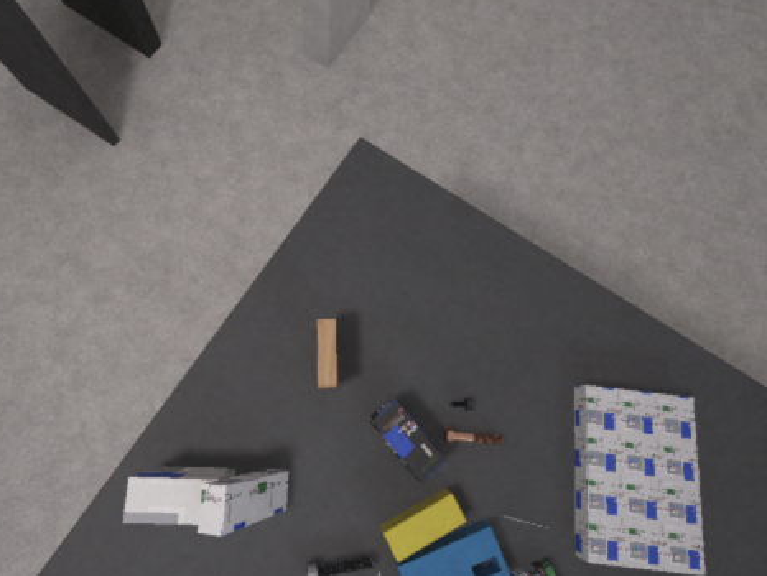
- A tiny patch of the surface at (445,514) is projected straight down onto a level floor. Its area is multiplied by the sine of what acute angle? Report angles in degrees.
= 90
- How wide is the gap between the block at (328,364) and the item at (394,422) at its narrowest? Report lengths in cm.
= 6
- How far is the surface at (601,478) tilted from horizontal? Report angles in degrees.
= 0
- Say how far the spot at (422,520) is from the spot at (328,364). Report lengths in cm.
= 22
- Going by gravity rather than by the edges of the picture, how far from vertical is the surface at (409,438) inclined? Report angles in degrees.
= 90
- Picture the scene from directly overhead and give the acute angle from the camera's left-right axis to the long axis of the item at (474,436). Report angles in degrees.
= 4
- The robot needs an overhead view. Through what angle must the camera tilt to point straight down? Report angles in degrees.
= 15
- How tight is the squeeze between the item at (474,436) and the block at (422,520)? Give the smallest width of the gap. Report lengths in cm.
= 5
